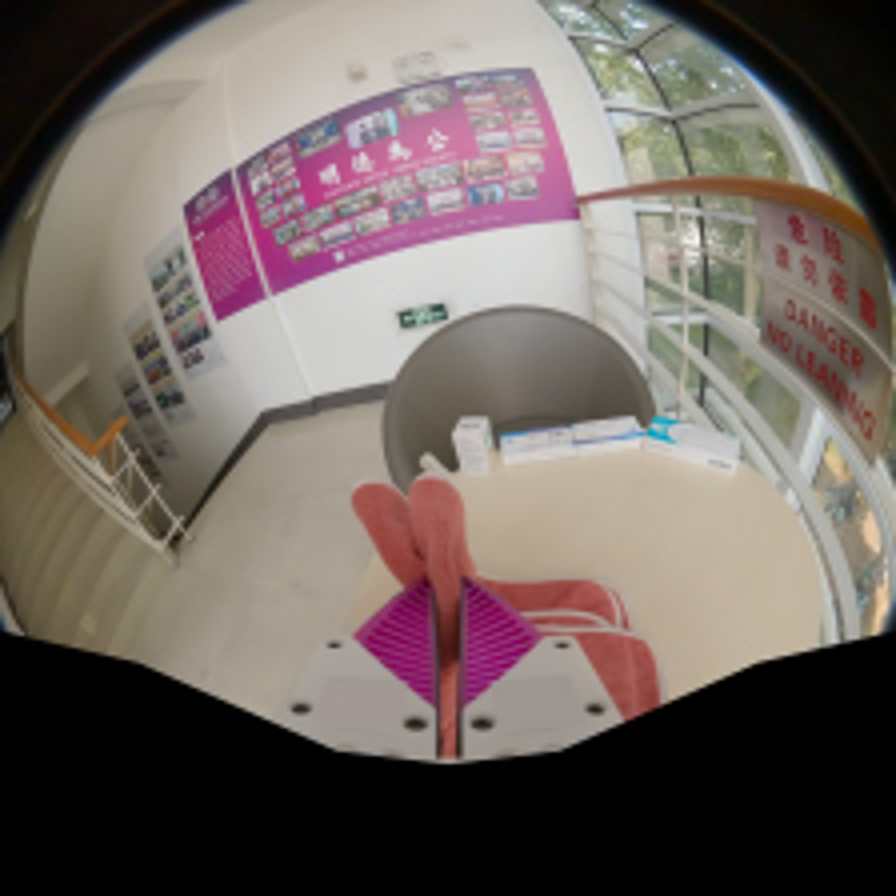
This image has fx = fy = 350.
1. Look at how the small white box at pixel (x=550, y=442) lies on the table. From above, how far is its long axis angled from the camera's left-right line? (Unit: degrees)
7 degrees
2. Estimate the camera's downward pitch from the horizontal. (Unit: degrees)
34 degrees
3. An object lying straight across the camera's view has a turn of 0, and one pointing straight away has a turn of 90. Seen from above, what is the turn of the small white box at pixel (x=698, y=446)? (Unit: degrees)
38 degrees
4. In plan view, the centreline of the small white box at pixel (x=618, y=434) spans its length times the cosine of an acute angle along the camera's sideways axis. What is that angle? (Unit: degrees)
6 degrees
